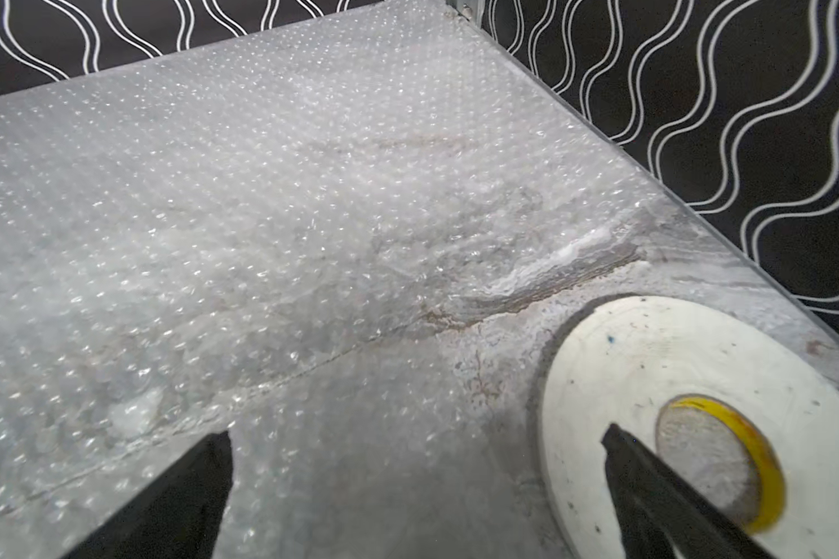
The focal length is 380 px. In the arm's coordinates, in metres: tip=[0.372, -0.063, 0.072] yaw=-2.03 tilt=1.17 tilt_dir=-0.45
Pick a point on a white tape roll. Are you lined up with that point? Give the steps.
White tape roll: at (628, 367)
Going straight down, the gripper lands at: (429, 500)
Gap right in the picture ≈ 0.084 m
Gap up in the picture ≈ 0.044 m
Picture right, in the arm's axes = (cos(yaw), sin(yaw)) = (cos(-2.03), sin(-2.03)) = (-0.443, -0.896)
Picture up, in the arm's axes = (-sin(yaw), cos(yaw)) = (0.896, -0.443)
Move = gap right × picture right + gap up × picture up = 0.084 × (-0.443, -0.896) + 0.044 × (0.896, -0.443) = (0.002, -0.095) m
New position = tip + move = (0.372, -0.063) + (0.002, -0.095) = (0.374, -0.158) m
Length of the move = √(0.002² + (-0.095)²) = 0.095 m
Lined up (within 0.02 m)? 0.095 ≥ 0.02, so no
